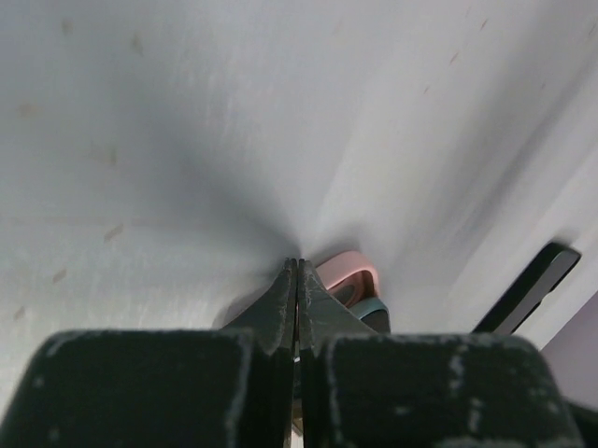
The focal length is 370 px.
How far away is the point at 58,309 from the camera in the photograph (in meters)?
0.11

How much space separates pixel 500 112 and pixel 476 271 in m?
0.14

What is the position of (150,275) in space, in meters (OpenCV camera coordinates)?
(-0.049, 0.016, 0.119)

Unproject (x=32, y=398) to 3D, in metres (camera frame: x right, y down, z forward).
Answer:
(-0.023, 0.015, 0.031)

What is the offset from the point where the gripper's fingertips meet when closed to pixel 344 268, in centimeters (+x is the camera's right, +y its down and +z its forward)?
(2.0, 0.0, 1.0)

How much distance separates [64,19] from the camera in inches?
2.81

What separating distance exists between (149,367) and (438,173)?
16.0 cm

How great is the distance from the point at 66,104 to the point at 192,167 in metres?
0.03

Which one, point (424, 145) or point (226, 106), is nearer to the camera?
point (226, 106)

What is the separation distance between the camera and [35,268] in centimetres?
9.7

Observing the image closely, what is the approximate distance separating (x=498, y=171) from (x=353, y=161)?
10.6 cm

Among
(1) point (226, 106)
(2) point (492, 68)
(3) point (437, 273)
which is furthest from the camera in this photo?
(3) point (437, 273)

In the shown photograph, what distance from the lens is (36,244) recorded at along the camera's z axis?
0.308ft

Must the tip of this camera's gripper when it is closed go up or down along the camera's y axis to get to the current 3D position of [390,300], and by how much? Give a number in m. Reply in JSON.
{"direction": "down", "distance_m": 0.026}

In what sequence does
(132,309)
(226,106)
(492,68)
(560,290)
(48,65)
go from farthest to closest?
(560,290) > (492,68) > (132,309) > (226,106) > (48,65)

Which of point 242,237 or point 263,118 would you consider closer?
point 263,118

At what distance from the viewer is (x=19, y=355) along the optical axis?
0.11 m

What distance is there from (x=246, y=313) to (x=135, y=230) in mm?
43

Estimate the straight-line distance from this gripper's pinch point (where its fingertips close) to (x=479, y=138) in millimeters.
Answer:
105

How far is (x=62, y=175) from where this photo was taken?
88 mm

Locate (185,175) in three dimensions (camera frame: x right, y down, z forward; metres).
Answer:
(-0.033, -0.015, 0.104)

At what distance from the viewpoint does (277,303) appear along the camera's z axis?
98 mm

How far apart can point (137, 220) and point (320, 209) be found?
6.6 centimetres

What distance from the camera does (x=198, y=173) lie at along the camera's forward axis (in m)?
0.11

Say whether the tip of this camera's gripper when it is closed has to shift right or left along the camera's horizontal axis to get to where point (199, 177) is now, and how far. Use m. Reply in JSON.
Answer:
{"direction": "left", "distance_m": 0.028}

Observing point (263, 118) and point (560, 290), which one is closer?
point (263, 118)

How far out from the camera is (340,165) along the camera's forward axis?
13.4cm
